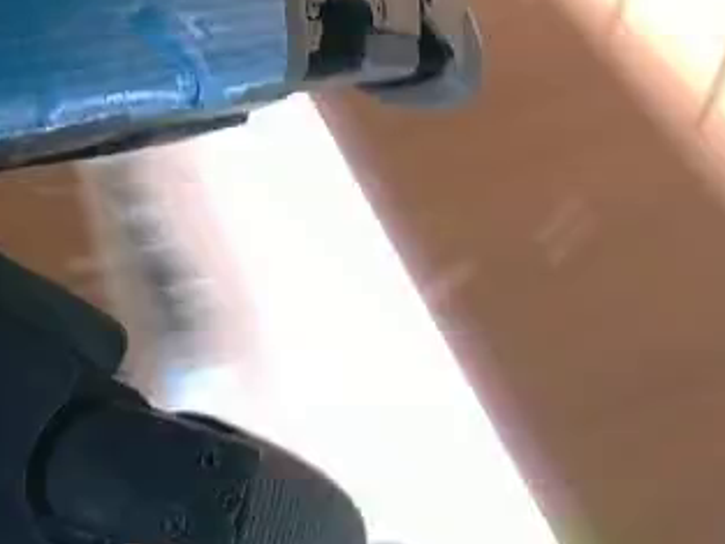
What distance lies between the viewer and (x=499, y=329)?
2069 mm

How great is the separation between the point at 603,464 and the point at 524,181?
76.8 centimetres

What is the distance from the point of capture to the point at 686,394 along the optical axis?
1.98 m

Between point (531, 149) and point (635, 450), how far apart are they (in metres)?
0.85

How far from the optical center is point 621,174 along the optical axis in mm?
2351

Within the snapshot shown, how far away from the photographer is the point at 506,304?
2107mm

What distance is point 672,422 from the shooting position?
1939 mm

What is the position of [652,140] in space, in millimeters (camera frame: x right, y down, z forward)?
(756, -347, 2429)

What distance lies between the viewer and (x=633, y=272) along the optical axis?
2.17m

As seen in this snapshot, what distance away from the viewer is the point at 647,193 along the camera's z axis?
2.31m

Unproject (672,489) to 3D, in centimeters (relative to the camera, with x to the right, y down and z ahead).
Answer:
(61.6, 43.3, 185.1)

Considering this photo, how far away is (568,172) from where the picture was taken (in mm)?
2346

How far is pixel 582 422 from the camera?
1936 mm

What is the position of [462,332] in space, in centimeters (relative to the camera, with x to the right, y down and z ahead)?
(22.1, 13.4, 206.3)
